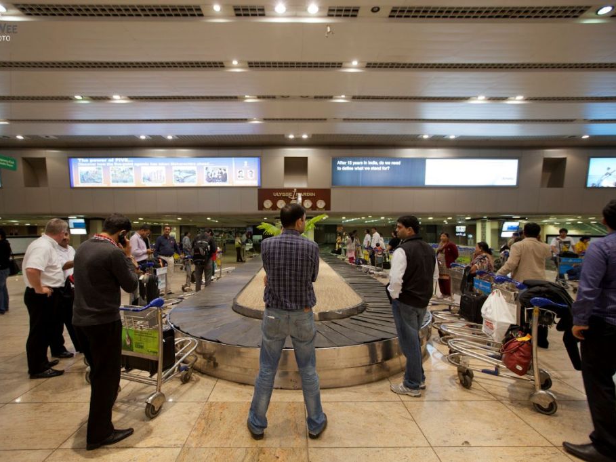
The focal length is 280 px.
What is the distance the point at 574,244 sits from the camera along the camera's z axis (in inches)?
412

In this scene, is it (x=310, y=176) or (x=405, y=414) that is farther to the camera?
(x=310, y=176)

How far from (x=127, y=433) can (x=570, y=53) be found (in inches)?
382

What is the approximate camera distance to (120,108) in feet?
27.7

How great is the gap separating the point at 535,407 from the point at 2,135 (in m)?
17.7

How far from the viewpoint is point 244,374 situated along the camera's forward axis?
10.2 ft

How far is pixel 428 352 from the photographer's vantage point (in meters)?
3.98

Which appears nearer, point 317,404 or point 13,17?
point 317,404

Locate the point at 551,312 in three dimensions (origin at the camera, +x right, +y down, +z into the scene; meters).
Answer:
(2.27, 0.76, 2.63)

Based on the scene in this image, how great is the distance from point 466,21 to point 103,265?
658 cm

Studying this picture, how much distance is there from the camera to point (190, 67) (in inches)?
249

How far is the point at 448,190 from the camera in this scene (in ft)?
43.7

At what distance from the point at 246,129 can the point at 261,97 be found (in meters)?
2.87

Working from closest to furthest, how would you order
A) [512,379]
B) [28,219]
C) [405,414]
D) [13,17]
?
[405,414], [512,379], [13,17], [28,219]

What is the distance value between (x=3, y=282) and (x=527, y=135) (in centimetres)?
1760

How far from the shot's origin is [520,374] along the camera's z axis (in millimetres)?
2752

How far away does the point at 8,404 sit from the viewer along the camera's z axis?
2632 millimetres

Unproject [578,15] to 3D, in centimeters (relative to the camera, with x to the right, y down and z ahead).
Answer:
(474, -379, 495)

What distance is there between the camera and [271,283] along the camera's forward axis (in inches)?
81.4

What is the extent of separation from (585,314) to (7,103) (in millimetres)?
13214

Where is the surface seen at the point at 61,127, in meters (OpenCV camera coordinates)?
(-9.33, -3.90, 10.18)

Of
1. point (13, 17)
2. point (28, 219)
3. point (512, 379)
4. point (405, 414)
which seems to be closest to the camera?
point (405, 414)

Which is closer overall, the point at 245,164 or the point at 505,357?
the point at 505,357
